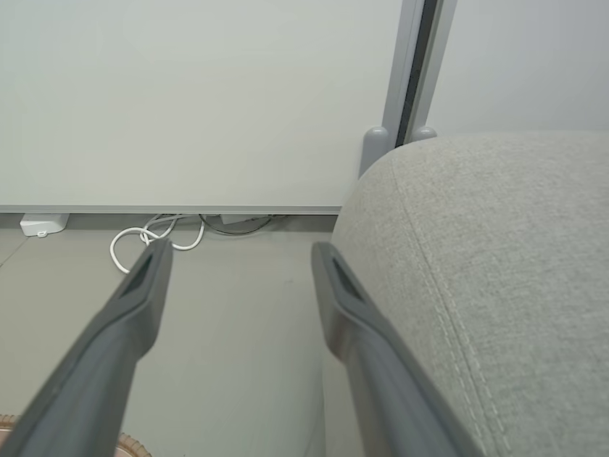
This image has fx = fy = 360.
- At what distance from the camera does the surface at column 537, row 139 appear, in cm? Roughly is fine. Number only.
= 32
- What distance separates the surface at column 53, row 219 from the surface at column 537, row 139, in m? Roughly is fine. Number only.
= 0.86
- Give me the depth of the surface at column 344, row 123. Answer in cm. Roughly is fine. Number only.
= 62
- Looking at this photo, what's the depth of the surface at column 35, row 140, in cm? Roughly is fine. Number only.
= 60
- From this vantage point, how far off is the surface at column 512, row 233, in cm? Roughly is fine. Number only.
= 21
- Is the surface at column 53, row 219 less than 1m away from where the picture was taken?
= yes
